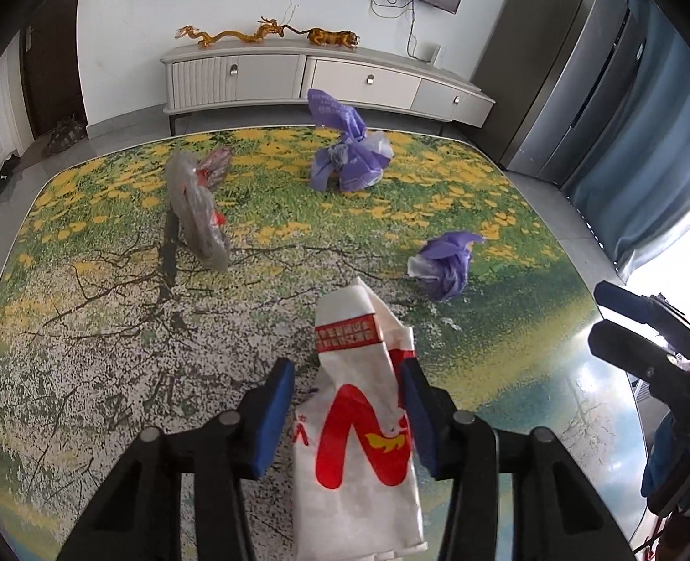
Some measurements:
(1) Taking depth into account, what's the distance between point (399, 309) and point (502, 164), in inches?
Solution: 69.9 inches
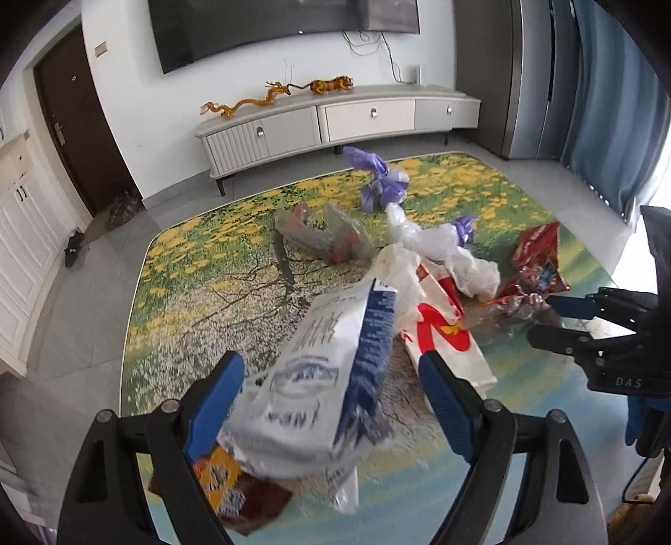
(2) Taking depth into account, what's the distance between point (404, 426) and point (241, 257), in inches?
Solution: 9.3 inches
